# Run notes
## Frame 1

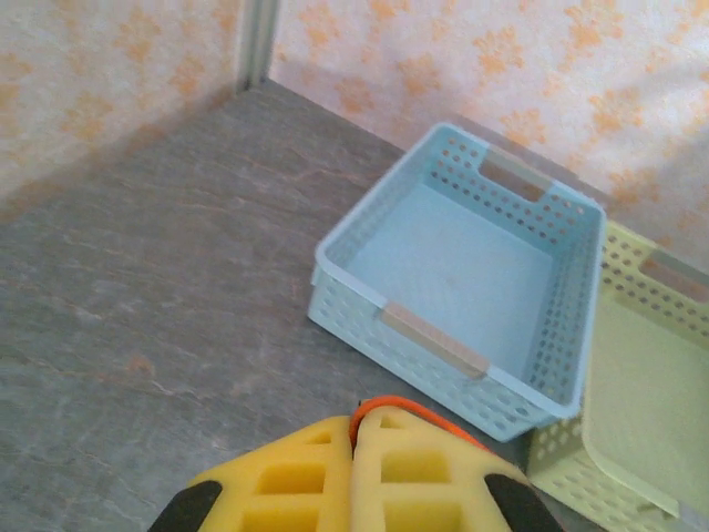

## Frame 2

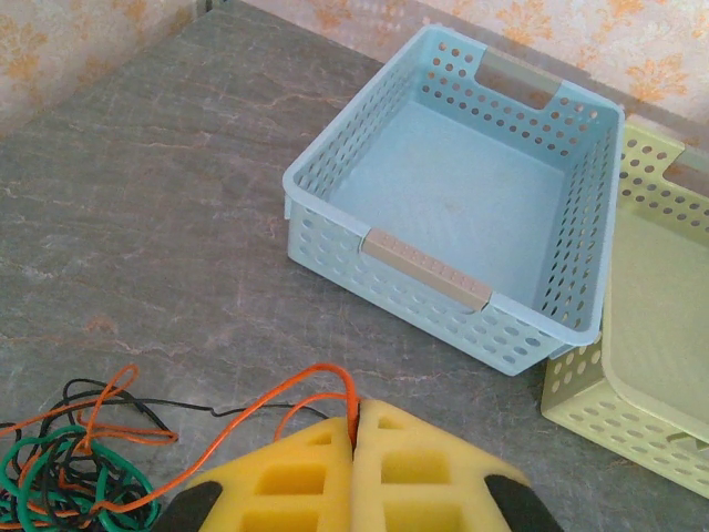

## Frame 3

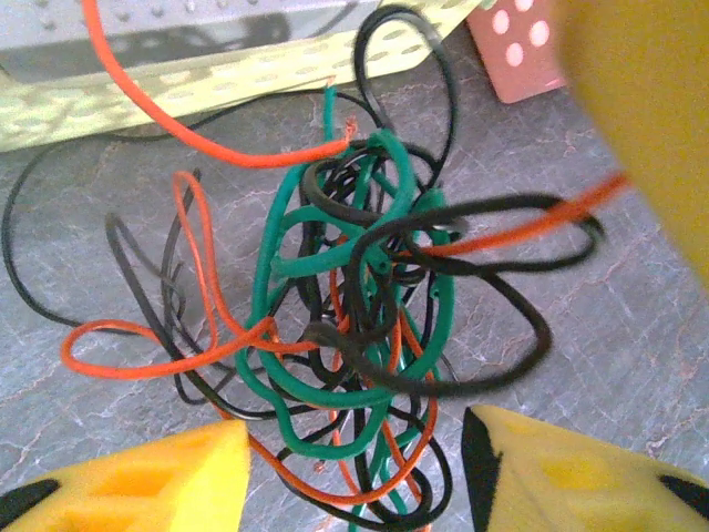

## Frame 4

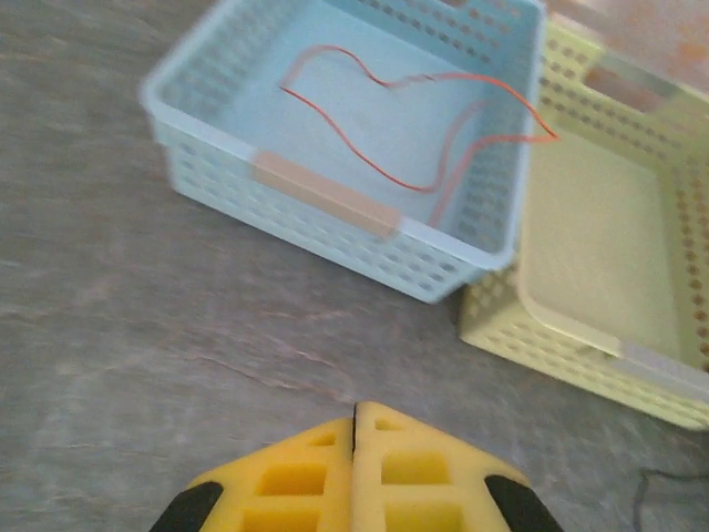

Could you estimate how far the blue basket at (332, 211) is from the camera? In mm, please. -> around 223 mm
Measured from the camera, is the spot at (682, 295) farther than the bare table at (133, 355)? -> yes
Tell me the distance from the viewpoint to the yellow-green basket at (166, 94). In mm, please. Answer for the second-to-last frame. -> around 134 mm
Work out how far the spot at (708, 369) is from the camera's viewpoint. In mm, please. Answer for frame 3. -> around 234 mm
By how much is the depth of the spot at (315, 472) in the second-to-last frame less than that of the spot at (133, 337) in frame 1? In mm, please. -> 155 mm
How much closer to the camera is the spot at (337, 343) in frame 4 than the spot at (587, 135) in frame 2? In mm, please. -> 156 mm
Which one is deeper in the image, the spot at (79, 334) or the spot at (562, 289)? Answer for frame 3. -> the spot at (562, 289)
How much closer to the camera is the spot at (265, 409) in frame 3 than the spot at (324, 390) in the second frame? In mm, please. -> 120 mm
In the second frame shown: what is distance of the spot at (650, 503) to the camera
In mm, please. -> around 286 mm
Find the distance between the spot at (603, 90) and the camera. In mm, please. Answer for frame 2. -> around 460 mm
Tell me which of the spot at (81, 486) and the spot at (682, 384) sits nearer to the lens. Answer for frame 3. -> the spot at (81, 486)
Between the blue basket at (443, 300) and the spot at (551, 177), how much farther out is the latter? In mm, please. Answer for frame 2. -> around 181 mm
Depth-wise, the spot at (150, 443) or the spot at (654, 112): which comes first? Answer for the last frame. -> the spot at (150, 443)
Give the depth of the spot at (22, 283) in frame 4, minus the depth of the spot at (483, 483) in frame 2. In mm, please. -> 176 mm
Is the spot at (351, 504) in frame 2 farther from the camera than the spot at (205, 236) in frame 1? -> no
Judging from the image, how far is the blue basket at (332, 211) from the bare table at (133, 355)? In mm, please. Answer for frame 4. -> around 134 mm
